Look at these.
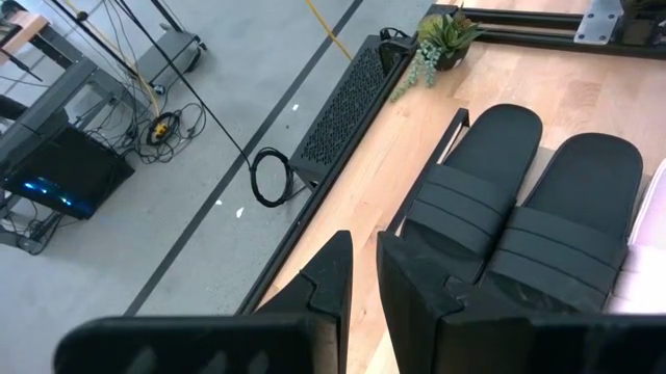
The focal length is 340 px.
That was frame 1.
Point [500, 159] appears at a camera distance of 36cm.
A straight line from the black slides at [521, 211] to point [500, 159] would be 8cm long.
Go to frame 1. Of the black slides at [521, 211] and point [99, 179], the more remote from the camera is point [99, 179].
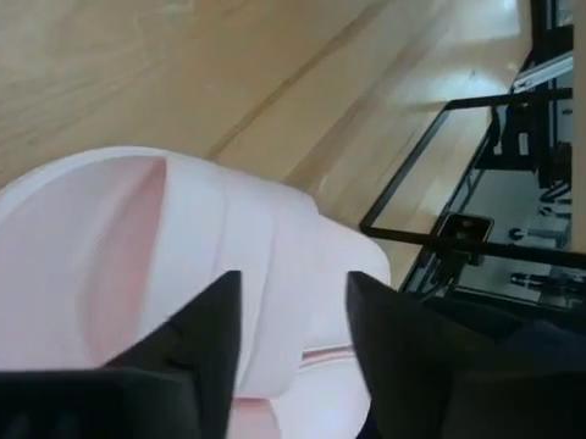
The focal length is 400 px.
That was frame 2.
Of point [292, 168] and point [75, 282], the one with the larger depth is point [292, 168].
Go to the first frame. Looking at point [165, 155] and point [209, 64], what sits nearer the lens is point [165, 155].
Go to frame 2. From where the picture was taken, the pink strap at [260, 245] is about 16cm away.
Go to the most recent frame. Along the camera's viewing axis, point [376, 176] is 34cm out.
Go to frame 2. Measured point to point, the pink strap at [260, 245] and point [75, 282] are 7cm apart.
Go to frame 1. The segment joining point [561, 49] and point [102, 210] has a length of 248cm.
